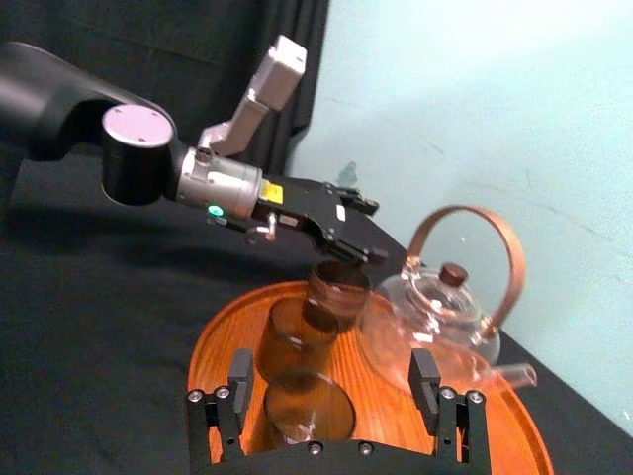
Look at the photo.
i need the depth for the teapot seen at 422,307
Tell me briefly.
About 15.1 inches.
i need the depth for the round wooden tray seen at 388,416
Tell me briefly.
About 14.0 inches.
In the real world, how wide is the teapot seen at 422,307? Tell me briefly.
Maybe 4.7 inches.
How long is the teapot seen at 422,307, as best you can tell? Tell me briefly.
Roughly 7.5 inches at its longest.
